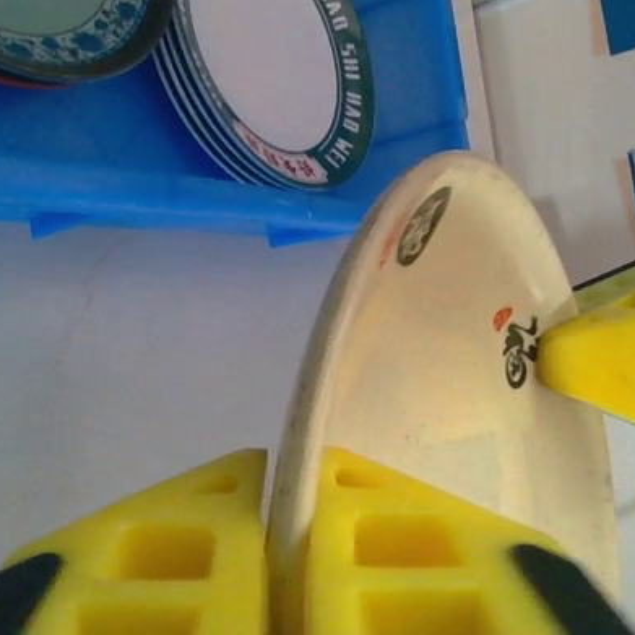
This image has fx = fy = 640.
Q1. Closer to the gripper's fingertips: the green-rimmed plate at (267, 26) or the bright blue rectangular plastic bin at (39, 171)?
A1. the bright blue rectangular plastic bin

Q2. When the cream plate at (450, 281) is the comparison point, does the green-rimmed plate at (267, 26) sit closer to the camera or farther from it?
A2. farther

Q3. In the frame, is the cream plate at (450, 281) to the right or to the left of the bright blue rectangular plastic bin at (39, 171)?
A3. right

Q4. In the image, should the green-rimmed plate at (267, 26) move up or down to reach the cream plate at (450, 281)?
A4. down

